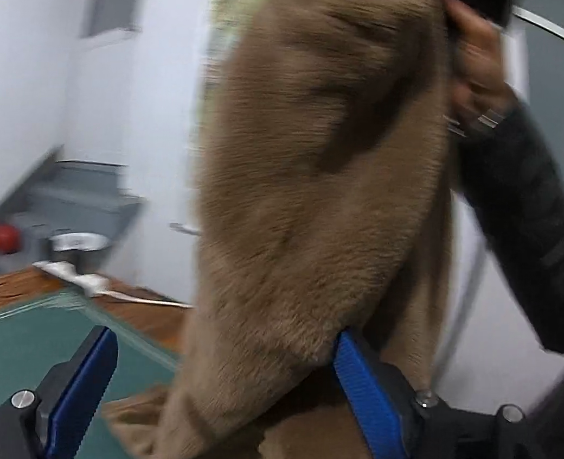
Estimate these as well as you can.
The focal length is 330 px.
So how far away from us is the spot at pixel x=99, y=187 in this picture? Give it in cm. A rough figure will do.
186 centimetres.

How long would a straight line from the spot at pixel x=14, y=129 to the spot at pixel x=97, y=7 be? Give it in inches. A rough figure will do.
41 inches.

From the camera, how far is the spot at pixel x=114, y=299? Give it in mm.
708 millimetres.

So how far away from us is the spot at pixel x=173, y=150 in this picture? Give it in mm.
1569 millimetres.

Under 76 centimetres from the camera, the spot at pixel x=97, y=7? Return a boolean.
False

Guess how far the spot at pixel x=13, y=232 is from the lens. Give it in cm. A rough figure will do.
155 centimetres.

